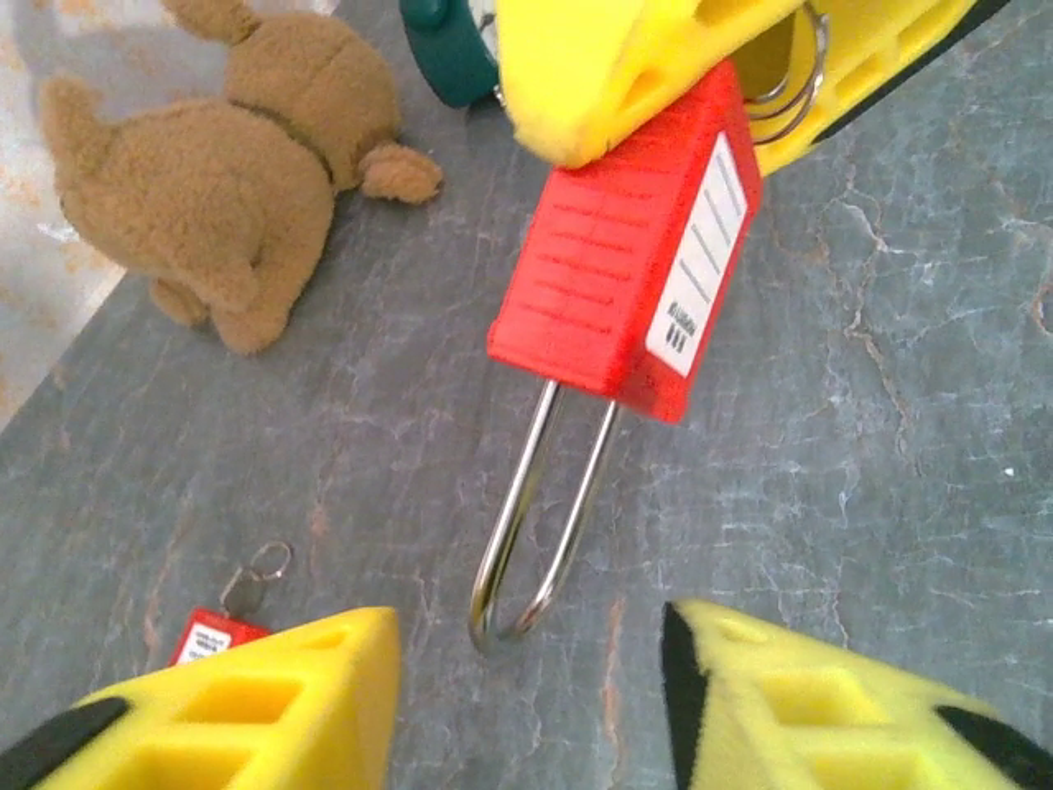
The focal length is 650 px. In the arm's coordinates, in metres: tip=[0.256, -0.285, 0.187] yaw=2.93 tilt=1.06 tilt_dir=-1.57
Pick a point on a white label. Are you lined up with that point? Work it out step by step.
White label: pixel (718, 214)
Spot straight below the gripper: (699, 737)
Offset right in the image: about 0.037 m
Offset up in the image: about 0.051 m
Image right, in the arm's axes = (cos(yaw), sin(yaw)) = (cos(2.93), sin(2.93)) = (-0.978, 0.210)
Image up, in the arm's axes = (-sin(yaw), cos(yaw)) = (-0.210, -0.978)
Move = offset right * image right + offset up * image up = 0.037 * (-0.978, 0.210) + 0.051 * (-0.210, -0.978) = (-0.047, -0.042) m
New position = tip + move = (0.256, -0.285) + (-0.047, -0.042) = (0.209, -0.327) m
Length of the move = sqrt((-0.047)^2 + (-0.042)^2) = 0.063 m
Lined up (within 0.02 m)? 0.063 >= 0.02, so no
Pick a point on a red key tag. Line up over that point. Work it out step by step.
Red key tag: pixel (214, 632)
Spot straight below the gripper: (699, 737)
Offset right in the image: about -0.218 m
Offset up in the image: about 0.049 m
Image right, in the arm's axes = (cos(yaw), sin(yaw)) = (cos(2.93), sin(2.93)) = (-0.978, 0.210)
Image up, in the arm's axes = (-sin(yaw), cos(yaw)) = (-0.210, -0.978)
Move = offset right * image right + offset up * image up = -0.218 * (-0.978, 0.210) + 0.049 * (-0.210, -0.978) = (0.203, -0.094) m
New position = tip + move = (0.256, -0.285) + (0.203, -0.094) = (0.459, -0.379) m
Length of the move = sqrt(0.203^2 + (-0.094)^2) = 0.224 m
Lined up to begin with (within 0.02 m)? 0.224 >= 0.02, so no
